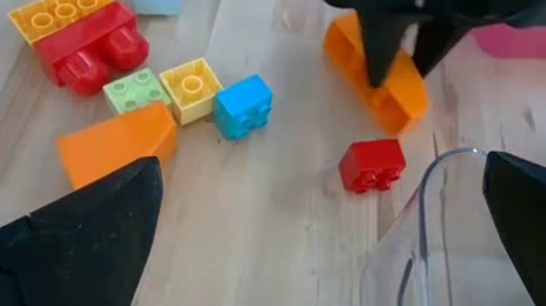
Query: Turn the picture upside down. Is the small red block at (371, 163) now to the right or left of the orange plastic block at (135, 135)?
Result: left
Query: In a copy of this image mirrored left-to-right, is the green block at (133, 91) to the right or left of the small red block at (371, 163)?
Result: right
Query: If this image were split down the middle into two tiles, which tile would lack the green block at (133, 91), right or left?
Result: right
